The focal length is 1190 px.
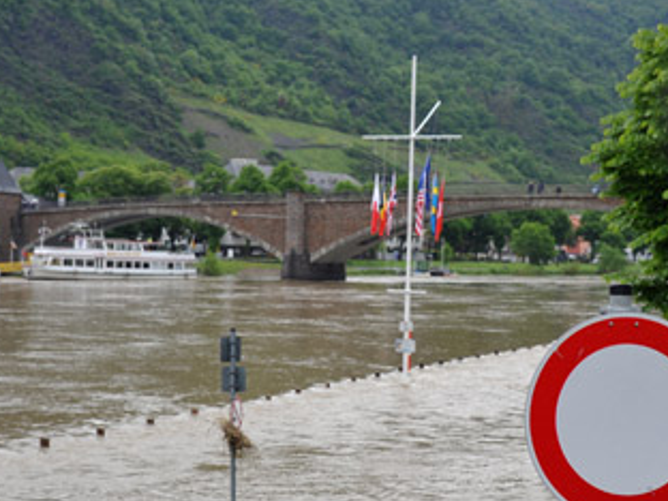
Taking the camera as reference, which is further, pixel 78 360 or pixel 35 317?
pixel 35 317

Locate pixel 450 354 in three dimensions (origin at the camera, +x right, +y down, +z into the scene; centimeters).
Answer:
(331, 296, 3383)

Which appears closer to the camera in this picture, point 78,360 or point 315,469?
point 315,469

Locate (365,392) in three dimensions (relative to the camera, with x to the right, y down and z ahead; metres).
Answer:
(0.61, 2.80, 23.29)

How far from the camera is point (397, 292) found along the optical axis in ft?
253

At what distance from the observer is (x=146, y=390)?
2423 cm

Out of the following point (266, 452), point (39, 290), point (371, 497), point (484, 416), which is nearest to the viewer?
point (371, 497)

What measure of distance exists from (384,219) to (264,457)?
20.3 metres

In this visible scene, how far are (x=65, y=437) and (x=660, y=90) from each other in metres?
11.8

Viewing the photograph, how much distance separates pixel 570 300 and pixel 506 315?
17066mm

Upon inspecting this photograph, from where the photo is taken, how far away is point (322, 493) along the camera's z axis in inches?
534

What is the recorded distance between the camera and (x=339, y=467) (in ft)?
49.8

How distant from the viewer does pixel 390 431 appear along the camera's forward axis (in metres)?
18.4

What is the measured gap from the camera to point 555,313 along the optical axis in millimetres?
55079

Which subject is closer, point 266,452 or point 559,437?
point 559,437

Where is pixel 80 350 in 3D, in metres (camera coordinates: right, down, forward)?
(-7.15, 2.81, 33.29)

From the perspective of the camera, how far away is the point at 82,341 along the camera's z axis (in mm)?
36244

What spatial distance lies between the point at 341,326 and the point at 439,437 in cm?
2640

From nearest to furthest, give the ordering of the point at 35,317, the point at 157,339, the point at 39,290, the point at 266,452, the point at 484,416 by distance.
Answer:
1. the point at 266,452
2. the point at 484,416
3. the point at 157,339
4. the point at 35,317
5. the point at 39,290

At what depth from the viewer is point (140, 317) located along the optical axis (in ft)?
158

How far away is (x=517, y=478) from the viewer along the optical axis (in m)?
14.6

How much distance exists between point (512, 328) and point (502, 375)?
18.4 m

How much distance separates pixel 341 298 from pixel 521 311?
13683 millimetres
